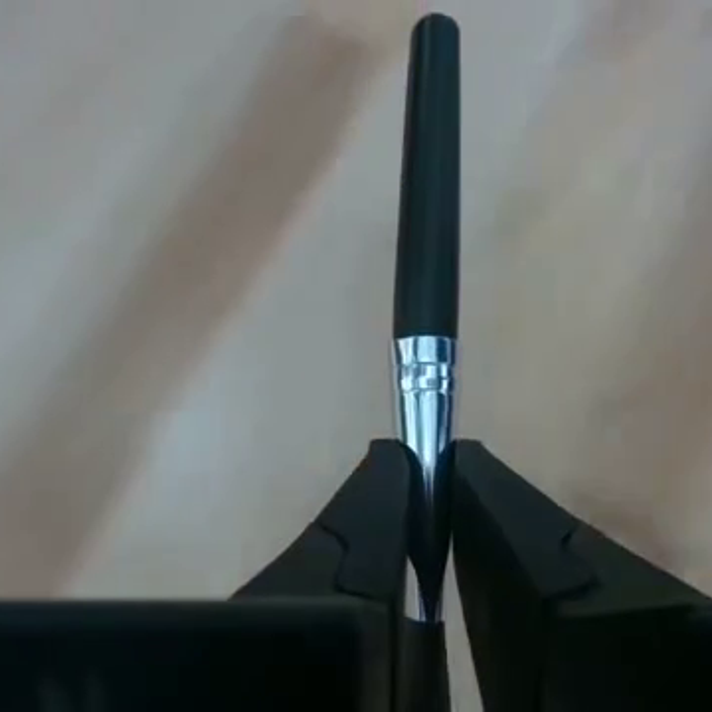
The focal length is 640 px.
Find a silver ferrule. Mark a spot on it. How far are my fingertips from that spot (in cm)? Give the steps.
Where the fingertips would meet: at (431, 474), depth: about 11.0 cm
Silver ferrule: at (422, 353), depth: about 9.9 cm
Ahead = object depth - fingertip depth = 9.9 - 11.0 = -1.1 cm
Right of the fingertips: about -0.2 cm
Down from the fingertips: about -2.1 cm
Distance = sqrt(ahead^2 + right^2 + down^2) = sqrt((-1.1)^2 + (-0.2)^2 + (-2.1)^2) = 2.4 cm
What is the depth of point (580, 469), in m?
0.16
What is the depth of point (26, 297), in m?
0.15
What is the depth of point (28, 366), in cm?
14.8
